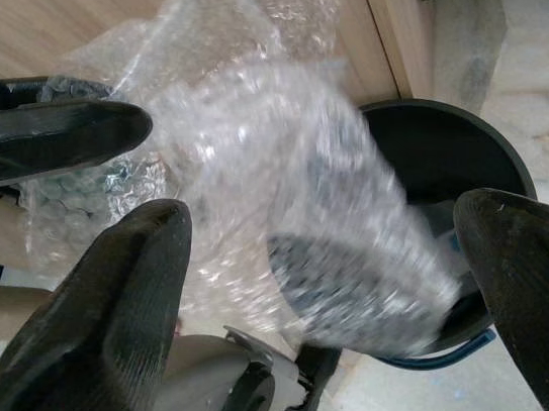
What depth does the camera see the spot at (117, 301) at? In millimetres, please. About 62 mm from the camera.
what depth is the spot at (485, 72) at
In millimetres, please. 695 mm.
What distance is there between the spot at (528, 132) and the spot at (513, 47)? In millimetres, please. I'd say 155 mm.
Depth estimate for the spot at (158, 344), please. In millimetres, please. It's roughly 80 mm from the lens.
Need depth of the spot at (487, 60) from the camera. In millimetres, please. It's about 688 mm away.
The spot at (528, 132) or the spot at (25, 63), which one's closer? The spot at (25, 63), by the look of it.
